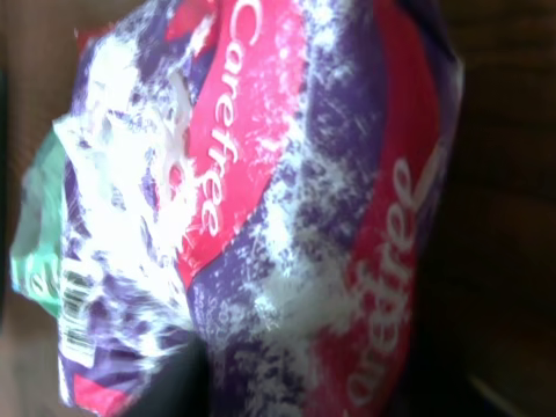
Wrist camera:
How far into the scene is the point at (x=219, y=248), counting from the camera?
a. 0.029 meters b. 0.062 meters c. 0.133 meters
b. 0.062 meters
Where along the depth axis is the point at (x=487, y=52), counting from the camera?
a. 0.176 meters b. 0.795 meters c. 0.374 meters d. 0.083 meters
d. 0.083 meters
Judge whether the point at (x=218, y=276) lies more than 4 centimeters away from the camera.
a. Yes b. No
a. Yes
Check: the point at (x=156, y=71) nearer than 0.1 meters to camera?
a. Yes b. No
a. Yes
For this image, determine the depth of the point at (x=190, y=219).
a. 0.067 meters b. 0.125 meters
a. 0.067 meters
